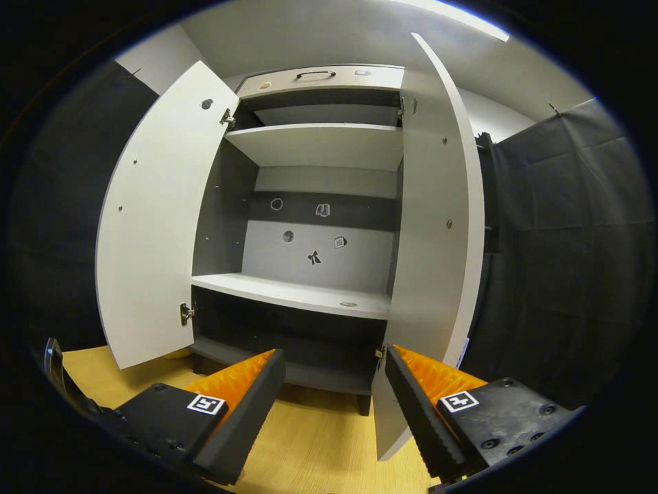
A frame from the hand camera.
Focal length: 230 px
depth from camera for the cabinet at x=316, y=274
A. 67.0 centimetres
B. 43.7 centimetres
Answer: A
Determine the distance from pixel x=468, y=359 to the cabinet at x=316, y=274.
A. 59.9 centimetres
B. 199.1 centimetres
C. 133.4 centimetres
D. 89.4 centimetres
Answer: D
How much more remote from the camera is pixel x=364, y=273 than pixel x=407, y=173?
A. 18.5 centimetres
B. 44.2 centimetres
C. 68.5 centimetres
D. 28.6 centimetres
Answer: D
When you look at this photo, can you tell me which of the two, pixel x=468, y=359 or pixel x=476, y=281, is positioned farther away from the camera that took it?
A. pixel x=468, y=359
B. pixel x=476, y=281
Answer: A
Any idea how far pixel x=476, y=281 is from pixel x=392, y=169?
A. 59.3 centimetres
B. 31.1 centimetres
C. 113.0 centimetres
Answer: A
